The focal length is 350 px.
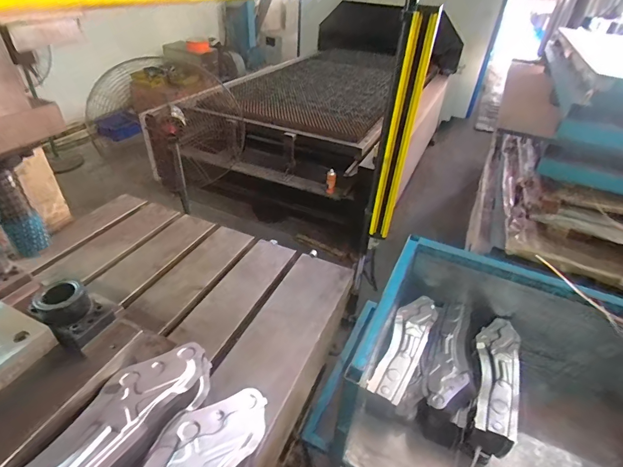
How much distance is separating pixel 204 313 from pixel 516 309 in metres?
1.07

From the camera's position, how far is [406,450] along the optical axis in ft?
3.36

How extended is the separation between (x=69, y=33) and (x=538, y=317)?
1466 mm

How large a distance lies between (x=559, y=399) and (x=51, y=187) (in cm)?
175.8

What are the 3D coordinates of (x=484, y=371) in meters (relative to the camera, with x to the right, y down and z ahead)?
(0.527, 0.423, 1.071)

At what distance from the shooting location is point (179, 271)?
0.99 m

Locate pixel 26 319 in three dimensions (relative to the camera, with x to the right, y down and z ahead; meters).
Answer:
(-0.449, 0.136, 0.553)

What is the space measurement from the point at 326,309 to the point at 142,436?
49.9cm

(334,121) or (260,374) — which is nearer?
(260,374)

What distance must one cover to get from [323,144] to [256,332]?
230.5 cm

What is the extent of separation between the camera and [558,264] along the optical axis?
1853mm

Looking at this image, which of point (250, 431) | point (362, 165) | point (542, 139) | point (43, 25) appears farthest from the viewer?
point (362, 165)

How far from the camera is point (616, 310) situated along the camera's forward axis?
1.06m

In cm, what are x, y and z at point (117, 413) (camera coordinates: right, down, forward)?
(-29.0, 26.9, 52.5)

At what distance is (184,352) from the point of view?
65.0 centimetres

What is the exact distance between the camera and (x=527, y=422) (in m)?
1.09

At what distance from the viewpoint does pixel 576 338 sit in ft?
3.99

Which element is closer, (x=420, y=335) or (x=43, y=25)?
(x=43, y=25)

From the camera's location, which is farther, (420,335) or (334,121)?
(334,121)

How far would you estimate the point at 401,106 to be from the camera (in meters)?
0.79

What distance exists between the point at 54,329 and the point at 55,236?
652 millimetres

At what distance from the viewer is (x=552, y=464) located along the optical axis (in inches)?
40.50

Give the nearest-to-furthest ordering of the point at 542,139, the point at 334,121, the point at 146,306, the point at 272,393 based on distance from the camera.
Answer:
the point at 272,393
the point at 146,306
the point at 542,139
the point at 334,121
